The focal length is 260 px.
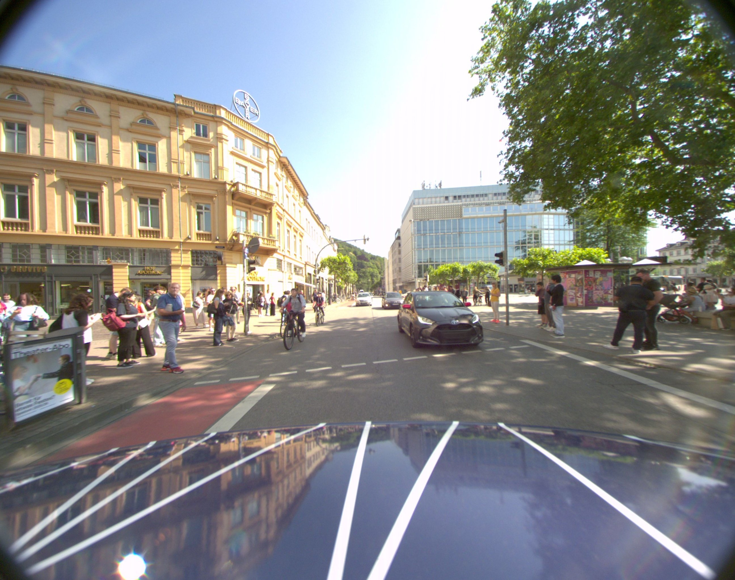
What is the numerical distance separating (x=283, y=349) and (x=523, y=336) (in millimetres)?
7365

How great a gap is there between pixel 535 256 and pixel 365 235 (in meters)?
14.8

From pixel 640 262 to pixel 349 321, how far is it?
20.7m

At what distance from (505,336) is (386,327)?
4.73 metres

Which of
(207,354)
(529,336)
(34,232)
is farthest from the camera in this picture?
(34,232)

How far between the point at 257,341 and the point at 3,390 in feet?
21.4

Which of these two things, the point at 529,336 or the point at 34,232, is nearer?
the point at 529,336

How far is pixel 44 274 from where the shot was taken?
16990mm

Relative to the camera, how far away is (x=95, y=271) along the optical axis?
1802cm

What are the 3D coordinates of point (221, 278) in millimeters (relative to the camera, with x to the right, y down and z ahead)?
(-12027, -1204, 21056)

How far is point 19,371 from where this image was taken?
2.92 metres

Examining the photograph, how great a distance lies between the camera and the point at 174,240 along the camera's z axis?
64.6 ft

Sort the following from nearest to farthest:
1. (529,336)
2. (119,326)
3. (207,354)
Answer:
1. (119,326)
2. (207,354)
3. (529,336)

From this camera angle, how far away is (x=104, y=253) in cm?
1866

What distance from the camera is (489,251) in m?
71.7

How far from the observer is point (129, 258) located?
22.5 m

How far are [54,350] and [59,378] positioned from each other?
50 cm

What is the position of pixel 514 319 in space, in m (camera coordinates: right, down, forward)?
(7.05, 1.28, 12.48)

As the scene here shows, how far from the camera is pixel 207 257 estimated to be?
84.1 feet

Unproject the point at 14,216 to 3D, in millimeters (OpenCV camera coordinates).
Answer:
(-24672, -5333, 17943)

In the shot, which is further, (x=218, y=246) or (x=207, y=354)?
(x=218, y=246)

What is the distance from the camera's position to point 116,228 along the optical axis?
18.4 meters
